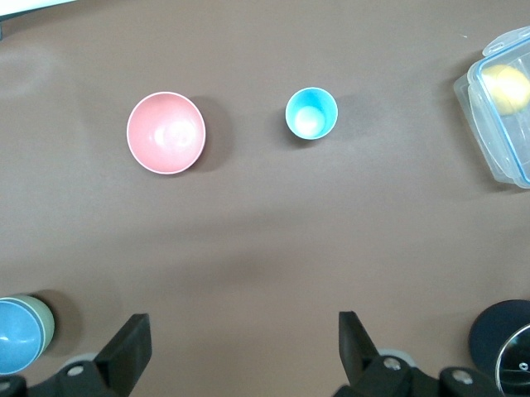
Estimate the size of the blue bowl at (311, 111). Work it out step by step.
Physical span ≈ 8.7 cm
Edge pixels: (311, 88), (311, 139)
Span in the image = 139 − 88 = 51 px
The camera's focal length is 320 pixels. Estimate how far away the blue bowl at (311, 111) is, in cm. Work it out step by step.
Distance = focal length × physical span / span in the image = 320 × 8.7 / 51 = 54.6 cm
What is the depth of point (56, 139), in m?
0.598
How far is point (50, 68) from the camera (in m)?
0.586
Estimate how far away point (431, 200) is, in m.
0.545
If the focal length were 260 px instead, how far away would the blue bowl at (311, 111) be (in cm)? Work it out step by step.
Distance = focal length × physical span / span in the image = 260 × 8.7 / 51 = 44.4 cm
